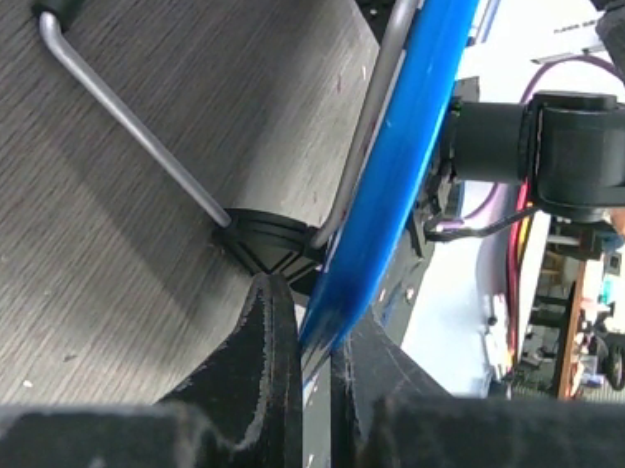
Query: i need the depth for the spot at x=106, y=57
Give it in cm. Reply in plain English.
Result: The distance from the camera to the spot at x=106, y=57 is 18.8 centimetres.
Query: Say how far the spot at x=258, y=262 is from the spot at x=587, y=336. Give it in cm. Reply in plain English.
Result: The spot at x=258, y=262 and the spot at x=587, y=336 are 336.2 centimetres apart.
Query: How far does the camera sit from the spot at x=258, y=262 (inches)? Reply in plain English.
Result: In camera coordinates, the spot at x=258, y=262 has a depth of 9.9 inches.
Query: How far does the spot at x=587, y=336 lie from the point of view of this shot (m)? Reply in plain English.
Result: Looking through the camera, the spot at x=587, y=336 is about 3.261 metres away.
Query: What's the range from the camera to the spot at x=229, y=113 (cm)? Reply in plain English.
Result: The depth of the spot at x=229, y=113 is 24.8 centimetres.
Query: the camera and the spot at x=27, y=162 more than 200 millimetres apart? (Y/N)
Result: N
